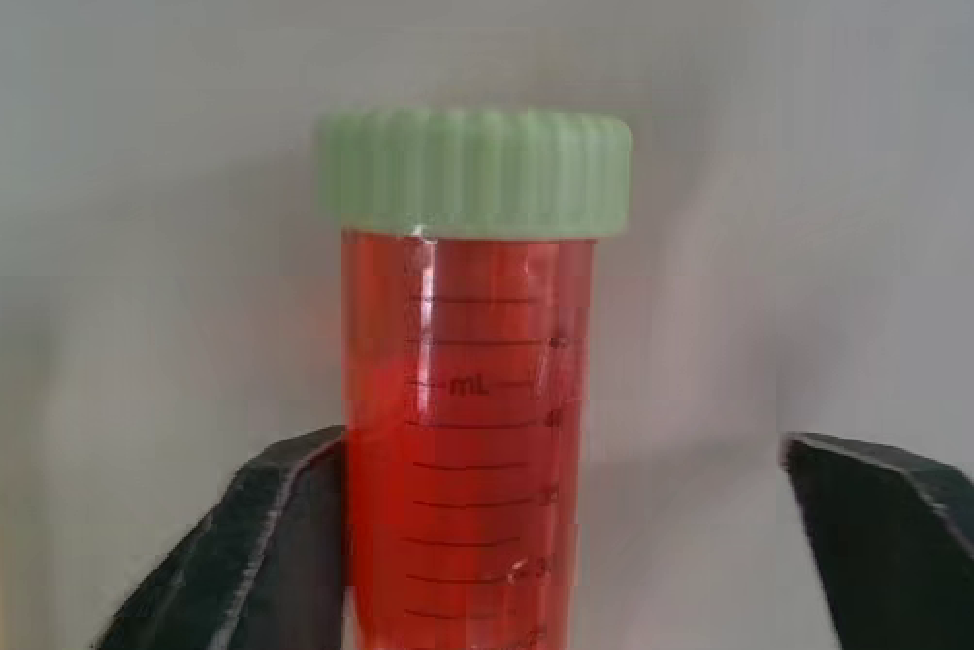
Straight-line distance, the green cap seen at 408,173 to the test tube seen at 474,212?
8 millimeters
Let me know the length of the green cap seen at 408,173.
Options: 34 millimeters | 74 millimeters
34 millimeters
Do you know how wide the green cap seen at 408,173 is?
13 millimeters
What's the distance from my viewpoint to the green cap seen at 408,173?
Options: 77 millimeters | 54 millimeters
77 millimeters
